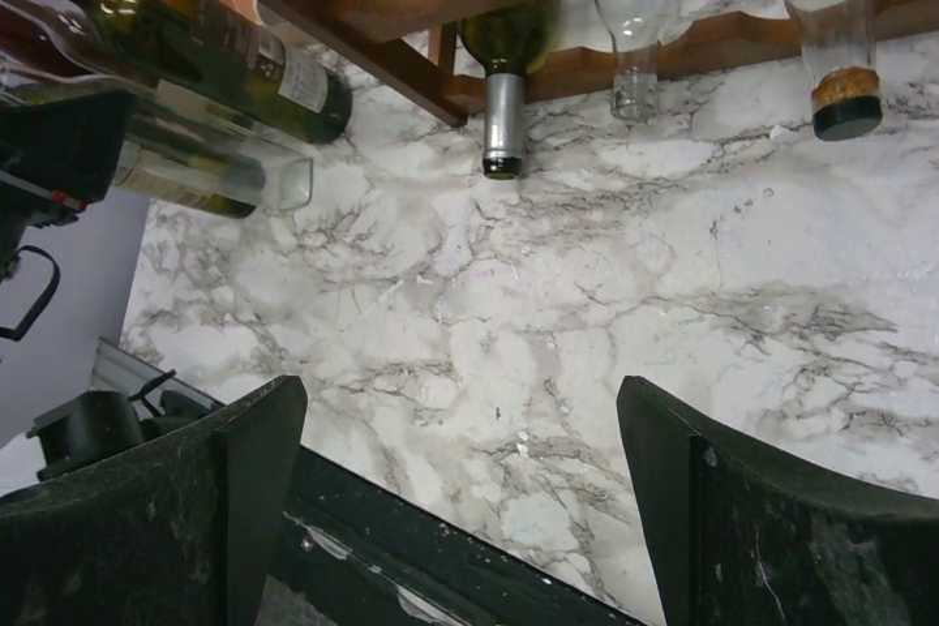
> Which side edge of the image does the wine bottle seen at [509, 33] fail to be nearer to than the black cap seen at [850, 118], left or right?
right
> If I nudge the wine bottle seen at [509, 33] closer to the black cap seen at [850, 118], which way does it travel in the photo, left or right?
right
